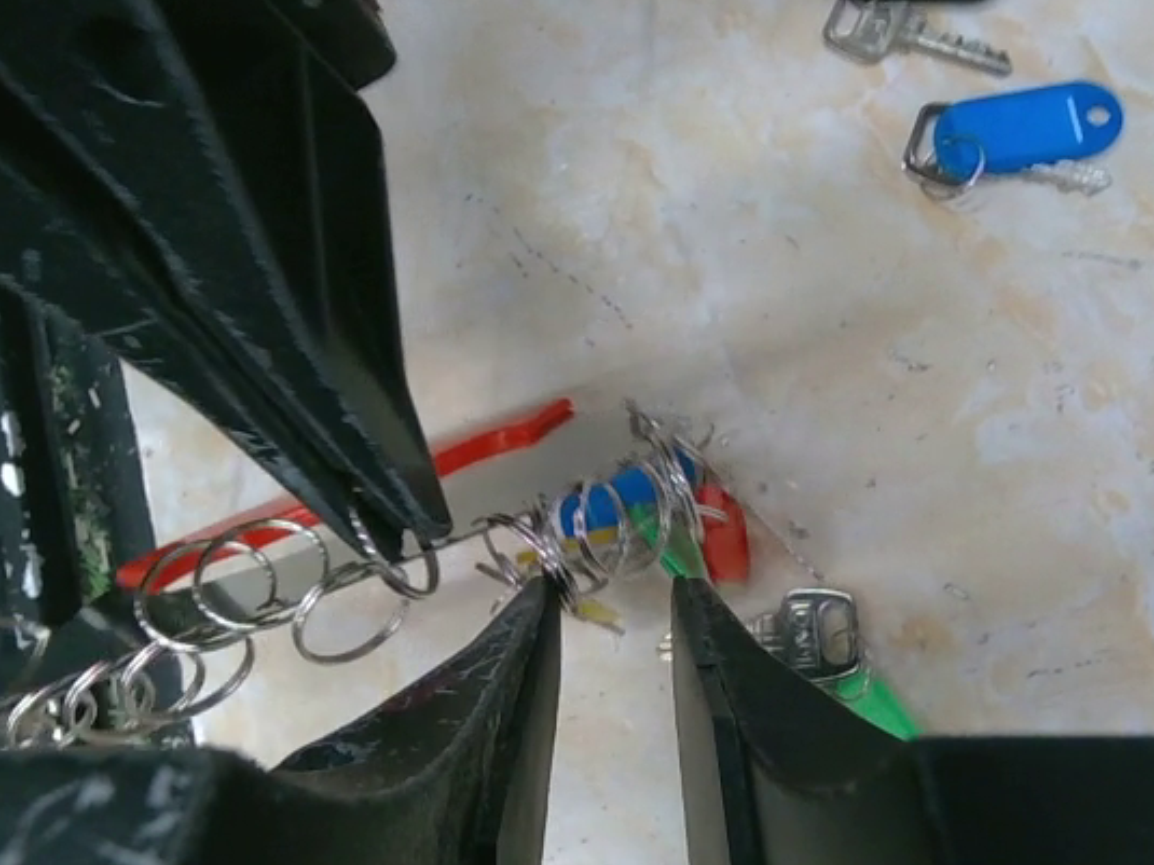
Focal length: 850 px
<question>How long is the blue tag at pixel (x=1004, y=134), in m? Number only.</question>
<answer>0.049</answer>
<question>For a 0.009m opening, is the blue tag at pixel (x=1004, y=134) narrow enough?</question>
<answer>No</answer>
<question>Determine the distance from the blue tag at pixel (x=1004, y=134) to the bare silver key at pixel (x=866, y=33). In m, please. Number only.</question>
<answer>0.051</answer>
